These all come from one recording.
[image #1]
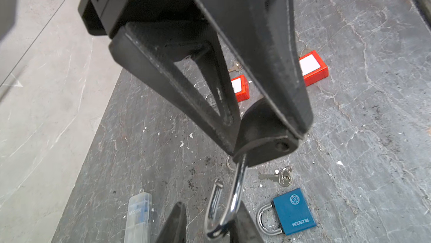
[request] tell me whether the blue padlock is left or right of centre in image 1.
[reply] Right
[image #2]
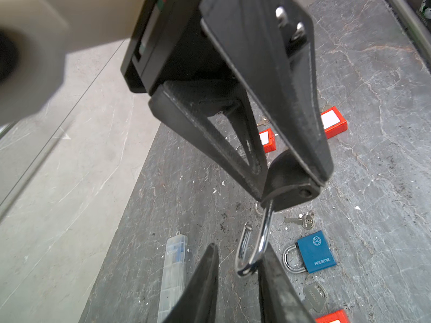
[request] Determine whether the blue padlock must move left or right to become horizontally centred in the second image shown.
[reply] Left
